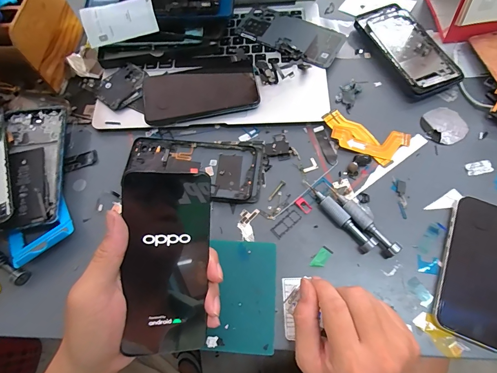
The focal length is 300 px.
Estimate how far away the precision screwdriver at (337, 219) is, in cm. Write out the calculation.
Edge pixels: (303, 181), (371, 249)
True size across the view ~ 11.0 cm
Size in the image = sqrt((371 - 303)**2 + (249 - 181)**2) = 96 px
Depth = focal length * true size / size in the image = 300 * 11.0 / 96 = 34.4 cm
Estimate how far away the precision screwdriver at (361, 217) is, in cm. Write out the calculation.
Edge pixels: (329, 187), (396, 254)
True size across the view ~ 10.5 cm
Size in the image = sqrt((396 - 329)**2 + (254 - 187)**2) = 95 px
Depth = focal length * true size / size in the image = 300 * 10.5 / 95 = 33.2 cm
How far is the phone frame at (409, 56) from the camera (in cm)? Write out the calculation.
Edge pixels: (376, 8), (442, 91)
True size across the view ~ 14.8 cm
Size in the image = sqrt((442 - 376)**2 + (91 - 8)**2) = 106 px
Depth = focal length * true size / size in the image = 300 * 14.8 / 106 = 41.9 cm
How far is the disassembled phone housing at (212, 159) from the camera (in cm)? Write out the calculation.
Edge pixels: (125, 168), (262, 175)
True size across the view ~ 17.3 cm
Size in the image = sqrt((262 - 125)**2 + (175 - 168)**2) = 137 px
Depth = focal length * true size / size in the image = 300 * 17.3 / 137 = 37.9 cm
